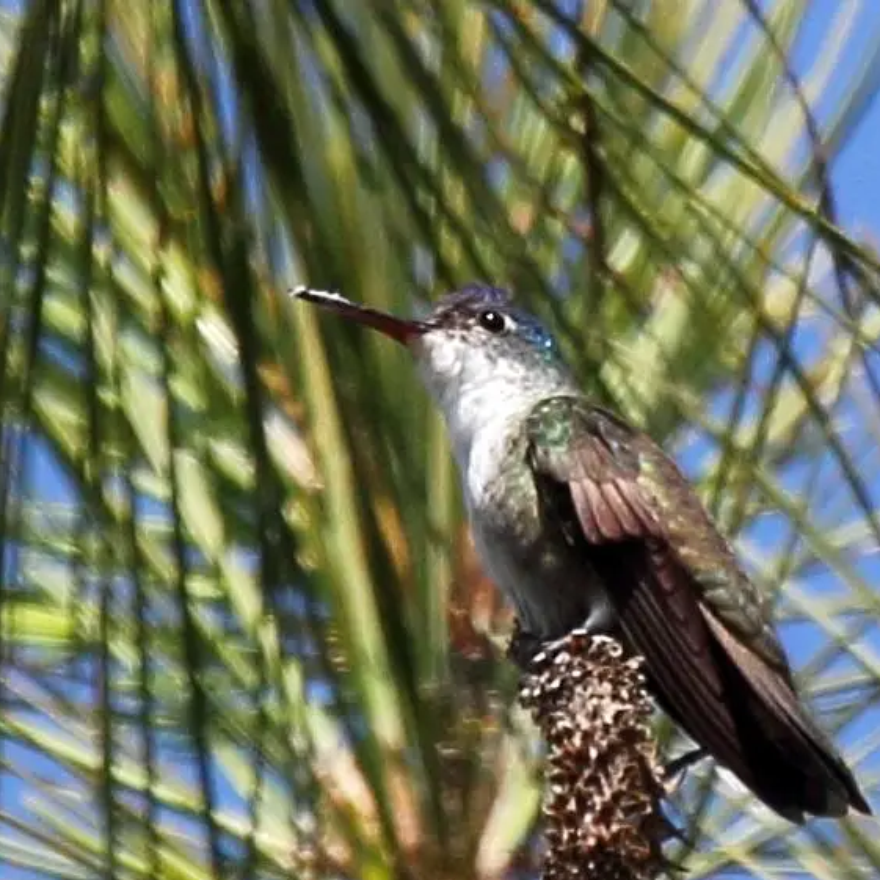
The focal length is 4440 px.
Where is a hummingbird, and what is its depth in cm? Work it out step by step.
Location: (609, 543)
Opposite edges: (320, 290), (836, 811)
Span in pixels = sqrt((836 - 320)^2 + (811 - 290)^2) = 733 px
Real span: about 9.7 cm
Depth = focal length * real span / span in pixels = 4440 * 9.7 / 733 = 58.8 cm
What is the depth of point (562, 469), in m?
0.597
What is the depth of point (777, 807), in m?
0.543
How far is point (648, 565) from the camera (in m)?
0.593
